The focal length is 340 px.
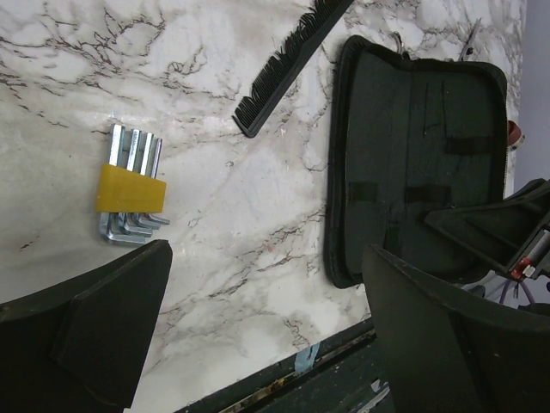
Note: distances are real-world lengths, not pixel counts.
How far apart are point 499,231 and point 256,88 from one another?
0.253 metres

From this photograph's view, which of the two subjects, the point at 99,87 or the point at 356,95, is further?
the point at 356,95

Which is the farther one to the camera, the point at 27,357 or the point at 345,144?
the point at 345,144

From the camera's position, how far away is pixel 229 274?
0.221 m

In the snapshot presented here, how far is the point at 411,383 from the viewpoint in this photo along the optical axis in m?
0.094

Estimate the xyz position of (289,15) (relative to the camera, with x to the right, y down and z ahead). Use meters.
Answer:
(0.008, -0.139, 0.237)

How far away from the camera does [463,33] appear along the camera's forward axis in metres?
0.441

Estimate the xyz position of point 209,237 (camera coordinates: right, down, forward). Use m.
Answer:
(-0.042, 0.017, 0.209)

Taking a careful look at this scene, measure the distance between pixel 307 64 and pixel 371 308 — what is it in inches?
7.56

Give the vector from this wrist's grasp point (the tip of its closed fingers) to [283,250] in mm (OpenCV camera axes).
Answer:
(11, 11, 103)

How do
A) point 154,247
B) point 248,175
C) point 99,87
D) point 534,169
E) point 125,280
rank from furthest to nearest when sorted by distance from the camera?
point 534,169
point 248,175
point 99,87
point 154,247
point 125,280

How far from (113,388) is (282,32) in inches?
9.05

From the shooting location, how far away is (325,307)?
291 mm

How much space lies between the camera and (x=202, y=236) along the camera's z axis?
0.206 m

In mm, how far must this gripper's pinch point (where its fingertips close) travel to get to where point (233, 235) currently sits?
75

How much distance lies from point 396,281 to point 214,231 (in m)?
0.131

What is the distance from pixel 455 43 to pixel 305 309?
39.1cm

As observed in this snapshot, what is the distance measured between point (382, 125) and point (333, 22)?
99 mm

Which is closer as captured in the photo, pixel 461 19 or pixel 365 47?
pixel 365 47

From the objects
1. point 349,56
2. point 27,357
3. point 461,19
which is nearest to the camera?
point 27,357

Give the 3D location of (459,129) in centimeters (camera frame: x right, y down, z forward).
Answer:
(19.2, -8.5, 35.2)

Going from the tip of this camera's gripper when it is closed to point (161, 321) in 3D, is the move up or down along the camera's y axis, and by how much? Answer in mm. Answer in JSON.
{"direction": "down", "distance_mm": 45}

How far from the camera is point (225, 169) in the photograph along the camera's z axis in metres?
0.213

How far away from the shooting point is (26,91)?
0.143 meters

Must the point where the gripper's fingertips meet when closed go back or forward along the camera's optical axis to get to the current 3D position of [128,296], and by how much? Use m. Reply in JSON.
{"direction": "back", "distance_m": 0.042}

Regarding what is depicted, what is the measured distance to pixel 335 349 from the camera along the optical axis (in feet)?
1.069

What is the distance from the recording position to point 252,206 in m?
0.229
